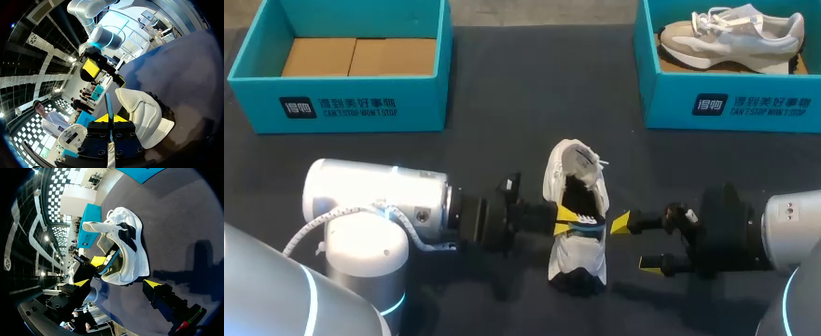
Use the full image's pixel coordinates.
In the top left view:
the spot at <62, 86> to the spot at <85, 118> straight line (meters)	7.450
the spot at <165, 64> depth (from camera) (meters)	0.201
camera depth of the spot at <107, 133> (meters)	0.070
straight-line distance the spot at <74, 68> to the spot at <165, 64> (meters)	7.344
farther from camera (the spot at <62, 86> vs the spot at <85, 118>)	spot at <62, 86>
